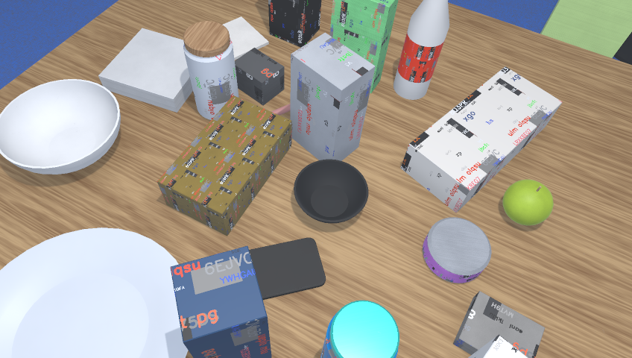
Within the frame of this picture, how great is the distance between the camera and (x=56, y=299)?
22.47 inches

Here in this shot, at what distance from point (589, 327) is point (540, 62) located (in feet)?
1.666

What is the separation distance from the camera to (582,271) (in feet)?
2.083

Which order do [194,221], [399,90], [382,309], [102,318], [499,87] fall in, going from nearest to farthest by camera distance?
[382,309] < [102,318] < [194,221] < [499,87] < [399,90]

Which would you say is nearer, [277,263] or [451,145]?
[277,263]

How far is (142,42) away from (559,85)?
75.0 centimetres

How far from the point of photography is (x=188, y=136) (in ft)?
2.397

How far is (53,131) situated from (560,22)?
1.503 metres

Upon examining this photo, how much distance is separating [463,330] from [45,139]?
65.6 centimetres

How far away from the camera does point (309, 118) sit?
0.663 m

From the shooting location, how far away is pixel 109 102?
2.335 feet

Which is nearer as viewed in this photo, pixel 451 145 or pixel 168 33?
pixel 451 145

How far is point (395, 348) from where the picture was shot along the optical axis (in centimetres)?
42.4

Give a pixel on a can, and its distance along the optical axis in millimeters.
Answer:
[456, 250], 604 millimeters

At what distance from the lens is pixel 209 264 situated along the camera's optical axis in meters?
0.404

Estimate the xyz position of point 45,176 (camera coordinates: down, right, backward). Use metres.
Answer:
(-0.004, -0.397, -0.675)

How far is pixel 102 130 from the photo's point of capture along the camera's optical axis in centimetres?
72.1

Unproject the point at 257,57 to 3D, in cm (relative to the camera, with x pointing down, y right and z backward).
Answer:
(-20.1, -9.7, -76.4)

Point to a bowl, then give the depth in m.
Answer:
(59, 126), 0.722 m

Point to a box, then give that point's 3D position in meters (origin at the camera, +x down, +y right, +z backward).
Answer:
(495, 322), at (0.175, 0.218, -0.561)
